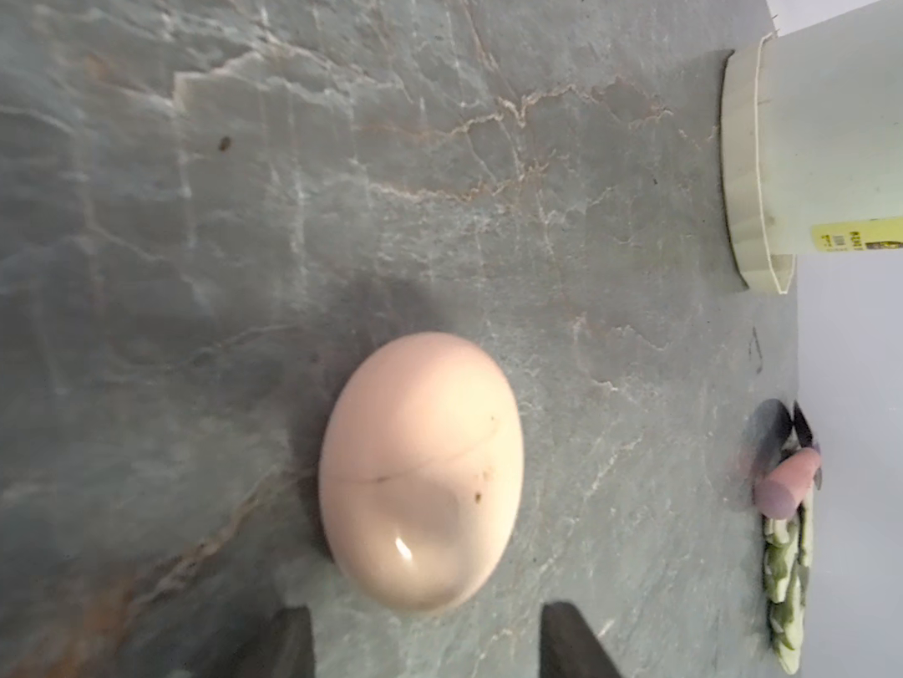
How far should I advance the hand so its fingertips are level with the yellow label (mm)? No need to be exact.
260
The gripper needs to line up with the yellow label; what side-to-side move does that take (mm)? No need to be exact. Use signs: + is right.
+272
